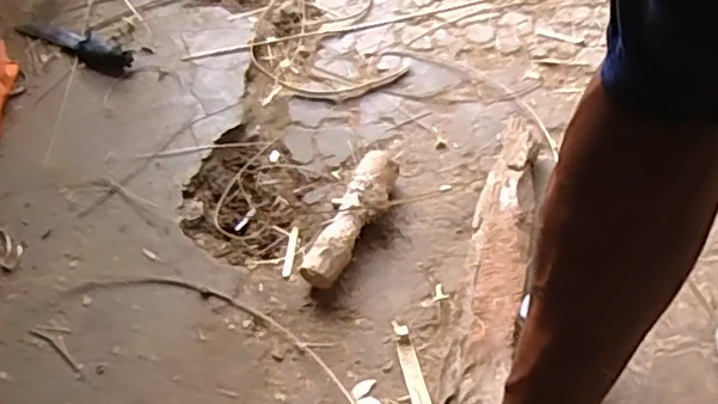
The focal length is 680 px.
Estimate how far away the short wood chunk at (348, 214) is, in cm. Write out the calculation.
Edges: (391, 154), (311, 289)
Real span ≈ 25.7 cm
Apparent span = √((391 - 311)² + (289 - 154)²) = 157 px
Depth = focal length × real span / apparent span = 680 × 25.7 / 157 = 111.3 cm
